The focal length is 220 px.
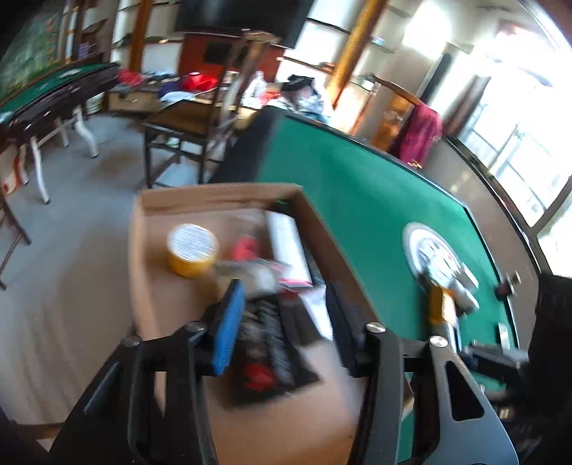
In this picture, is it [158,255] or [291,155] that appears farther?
[291,155]

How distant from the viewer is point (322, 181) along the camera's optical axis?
0.415 meters

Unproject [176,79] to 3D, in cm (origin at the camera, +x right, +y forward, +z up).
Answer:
(-110.6, 168.6, 160.3)

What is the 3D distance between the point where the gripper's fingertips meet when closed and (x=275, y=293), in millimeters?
50

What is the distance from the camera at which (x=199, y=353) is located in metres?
0.067

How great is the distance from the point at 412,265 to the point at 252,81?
5.913ft

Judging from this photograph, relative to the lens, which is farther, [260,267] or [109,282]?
[109,282]

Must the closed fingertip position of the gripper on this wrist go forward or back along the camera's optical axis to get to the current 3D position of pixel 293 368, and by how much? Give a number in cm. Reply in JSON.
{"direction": "forward", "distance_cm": 2.1}

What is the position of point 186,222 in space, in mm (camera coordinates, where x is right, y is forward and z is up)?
(-111, 237, 14)

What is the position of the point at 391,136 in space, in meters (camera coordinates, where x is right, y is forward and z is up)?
(0.665, 1.160, 0.605)

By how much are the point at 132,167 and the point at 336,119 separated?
1902mm

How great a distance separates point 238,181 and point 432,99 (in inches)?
79.56

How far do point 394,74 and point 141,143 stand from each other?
2.394m

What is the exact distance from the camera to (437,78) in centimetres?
119.5

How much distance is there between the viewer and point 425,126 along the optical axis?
1.017 metres

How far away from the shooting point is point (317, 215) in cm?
27.9

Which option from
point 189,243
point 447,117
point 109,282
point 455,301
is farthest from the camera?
point 447,117

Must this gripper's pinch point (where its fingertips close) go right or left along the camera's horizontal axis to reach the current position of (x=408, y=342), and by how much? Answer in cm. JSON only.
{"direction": "right", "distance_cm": 4.9}

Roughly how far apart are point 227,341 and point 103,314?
3.500 feet

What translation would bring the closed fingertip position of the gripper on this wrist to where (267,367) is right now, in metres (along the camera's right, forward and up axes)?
(-0.012, 0.018, -0.067)

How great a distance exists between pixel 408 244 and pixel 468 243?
0.352 m

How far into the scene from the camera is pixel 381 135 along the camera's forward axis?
3.872 feet

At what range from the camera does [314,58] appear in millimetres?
1604

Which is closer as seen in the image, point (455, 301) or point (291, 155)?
point (455, 301)

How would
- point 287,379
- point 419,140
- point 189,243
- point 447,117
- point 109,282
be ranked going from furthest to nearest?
point 447,117 > point 419,140 > point 109,282 > point 189,243 > point 287,379

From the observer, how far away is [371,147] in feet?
2.152

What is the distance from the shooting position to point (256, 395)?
14.5cm
